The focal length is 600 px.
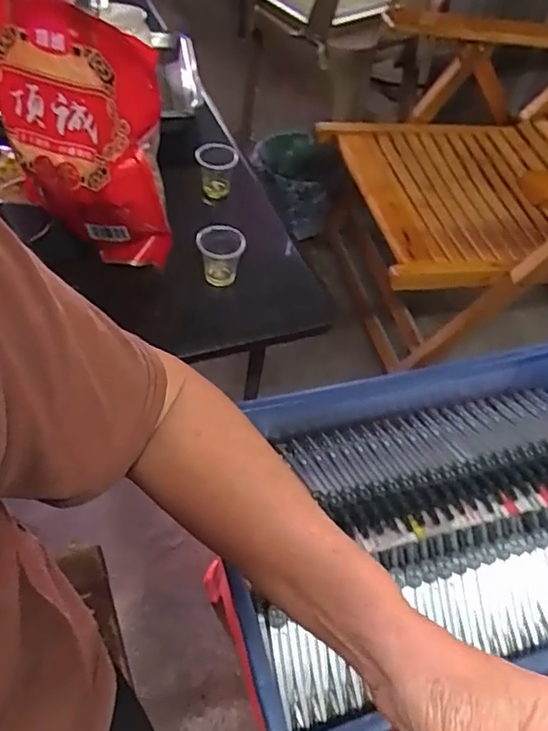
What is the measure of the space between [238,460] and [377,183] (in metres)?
0.993

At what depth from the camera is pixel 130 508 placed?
984mm

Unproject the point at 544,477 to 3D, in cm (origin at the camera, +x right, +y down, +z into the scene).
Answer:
(26.3, 10.9, 59.0)

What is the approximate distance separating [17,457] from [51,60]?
0.403 metres

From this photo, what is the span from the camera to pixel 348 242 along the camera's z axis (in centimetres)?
138.3

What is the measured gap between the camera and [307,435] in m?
0.598

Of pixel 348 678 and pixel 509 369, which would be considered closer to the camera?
pixel 348 678

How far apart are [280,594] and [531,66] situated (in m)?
1.296

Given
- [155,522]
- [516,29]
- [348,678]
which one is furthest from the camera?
[516,29]

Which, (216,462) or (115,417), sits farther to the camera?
(216,462)

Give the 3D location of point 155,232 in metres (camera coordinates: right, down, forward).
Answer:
(-0.128, -0.142, 0.641)

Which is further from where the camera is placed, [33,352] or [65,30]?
[65,30]

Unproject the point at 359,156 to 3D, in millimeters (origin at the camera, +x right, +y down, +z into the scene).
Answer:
(171, -418, 1223)

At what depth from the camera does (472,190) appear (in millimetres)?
1196

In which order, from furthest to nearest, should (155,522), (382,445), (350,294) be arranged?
(350,294) → (155,522) → (382,445)

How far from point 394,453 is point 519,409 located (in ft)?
0.526

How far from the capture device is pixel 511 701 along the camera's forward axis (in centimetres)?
25.3

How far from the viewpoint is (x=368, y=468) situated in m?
0.568

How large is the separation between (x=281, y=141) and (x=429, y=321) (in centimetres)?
55.4

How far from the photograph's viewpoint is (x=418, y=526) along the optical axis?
1.865ft

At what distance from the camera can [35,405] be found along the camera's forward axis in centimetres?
23.6

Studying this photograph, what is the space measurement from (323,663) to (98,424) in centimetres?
30.3

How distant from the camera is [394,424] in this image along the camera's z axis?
0.621m
